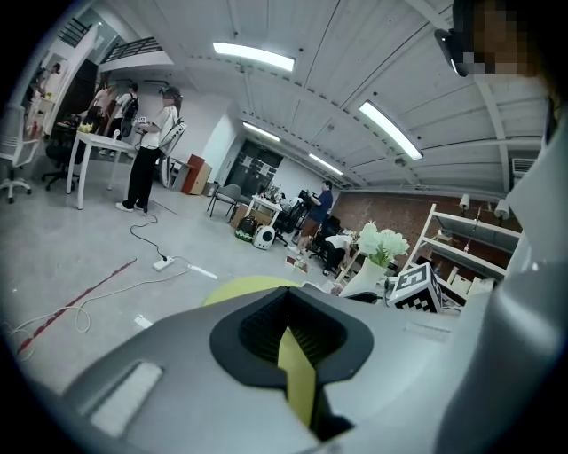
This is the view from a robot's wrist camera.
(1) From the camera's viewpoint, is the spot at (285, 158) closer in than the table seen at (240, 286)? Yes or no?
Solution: no
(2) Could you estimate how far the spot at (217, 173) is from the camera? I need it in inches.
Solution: Depth: 171.1 inches.
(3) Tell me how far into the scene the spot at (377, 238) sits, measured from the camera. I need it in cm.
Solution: It's 31.8 centimeters away.
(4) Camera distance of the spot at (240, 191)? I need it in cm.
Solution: Depth: 254.0 centimeters.
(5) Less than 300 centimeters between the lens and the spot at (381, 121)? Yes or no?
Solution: yes
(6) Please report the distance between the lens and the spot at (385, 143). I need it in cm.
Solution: 202.5 centimeters, roughly.
